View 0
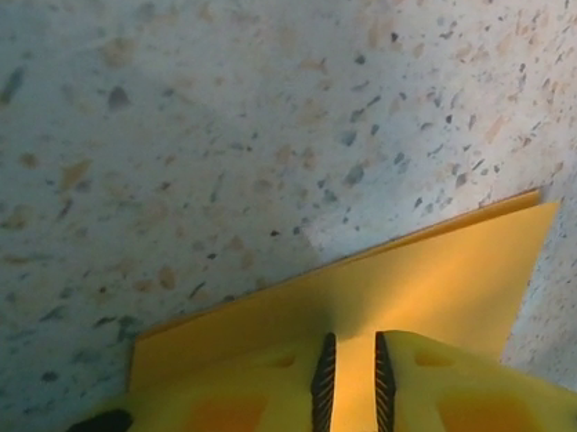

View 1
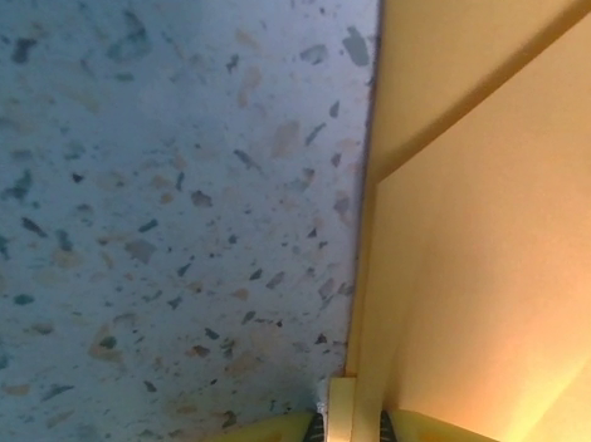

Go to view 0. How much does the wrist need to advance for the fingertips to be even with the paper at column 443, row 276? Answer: 2.0 cm
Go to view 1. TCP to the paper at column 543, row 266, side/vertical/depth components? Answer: 3.7 cm right, 2.8 cm up, 1.6 cm forward
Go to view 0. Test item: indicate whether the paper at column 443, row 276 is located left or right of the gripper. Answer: right
